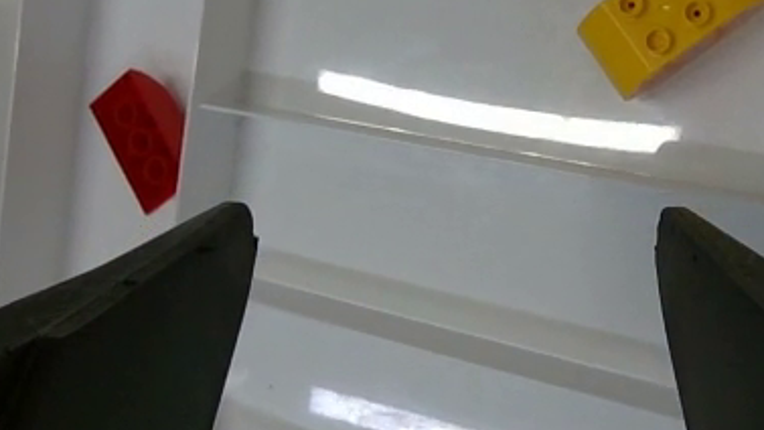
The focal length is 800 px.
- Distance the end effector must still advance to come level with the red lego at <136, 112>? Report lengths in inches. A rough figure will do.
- 6 in
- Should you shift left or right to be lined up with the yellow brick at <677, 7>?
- right
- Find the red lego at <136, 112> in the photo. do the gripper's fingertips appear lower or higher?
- lower
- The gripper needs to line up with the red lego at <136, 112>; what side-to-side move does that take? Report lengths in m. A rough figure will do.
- 0.16 m to the left
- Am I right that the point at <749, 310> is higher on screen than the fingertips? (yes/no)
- no
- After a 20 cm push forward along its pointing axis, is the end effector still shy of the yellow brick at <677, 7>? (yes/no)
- no
